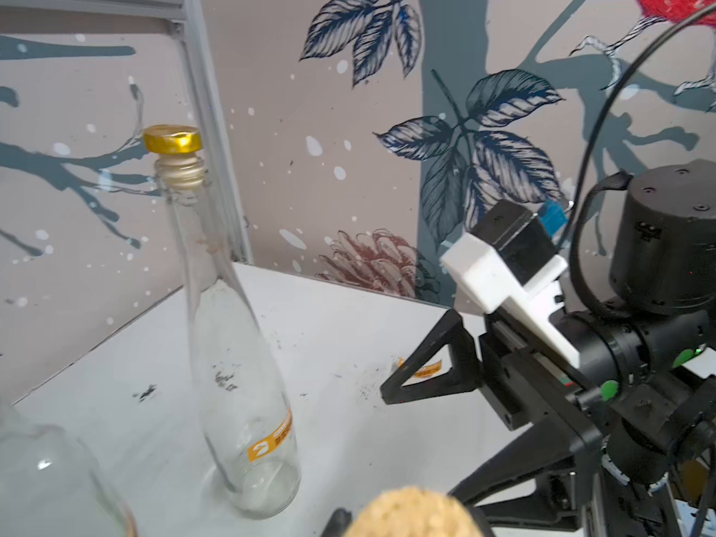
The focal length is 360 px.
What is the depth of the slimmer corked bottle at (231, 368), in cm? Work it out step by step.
Actual span ≈ 33.4 cm
Edges: (163, 125), (272, 514)
Span in the image = √((272 - 163)² + (514 - 125)²) = 404 px
Depth = focal length × actual span / span in the image = 360 × 33.4 / 404 = 29.8 cm
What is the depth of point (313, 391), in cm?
51.4
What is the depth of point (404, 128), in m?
0.586
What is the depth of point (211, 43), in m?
0.624
